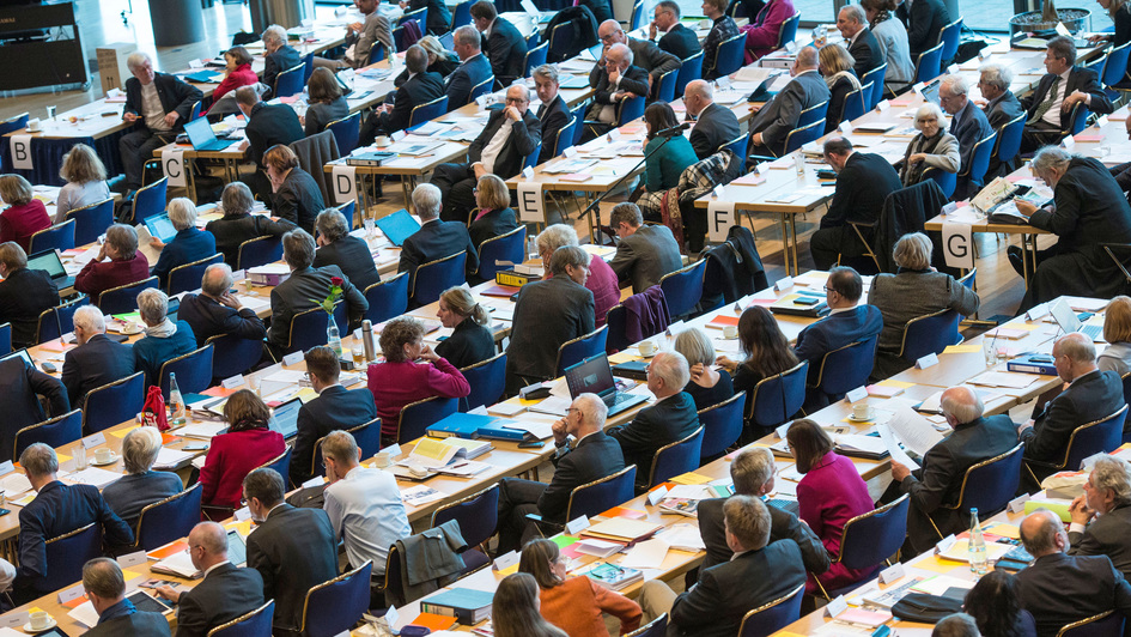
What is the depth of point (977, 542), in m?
11.617
